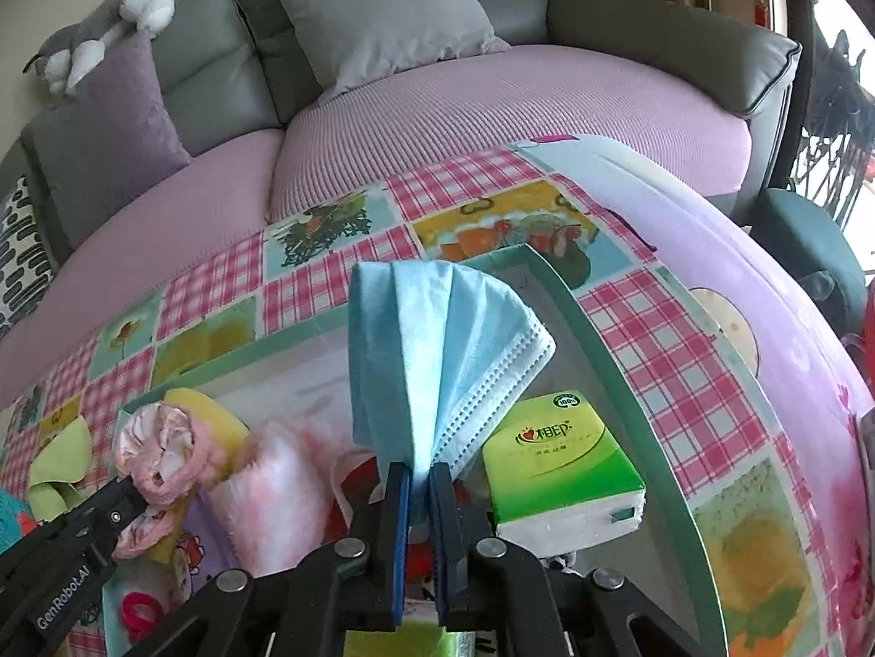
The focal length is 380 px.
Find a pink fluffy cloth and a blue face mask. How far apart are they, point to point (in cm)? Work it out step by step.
Pink fluffy cloth: pixel (274, 505), depth ≈ 11.9 cm
Blue face mask: pixel (445, 346), depth ≈ 13.1 cm
Gap across the image ≈ 8.0 cm
Depth gap = 13.1 - 11.9 = 1.2 cm
Total distance = √(gap across the image² + depth gap²) = √(8.0² + 1.2²) = 8.1 cm
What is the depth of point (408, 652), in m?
0.10
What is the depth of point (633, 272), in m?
0.20
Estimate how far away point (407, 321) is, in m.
0.12
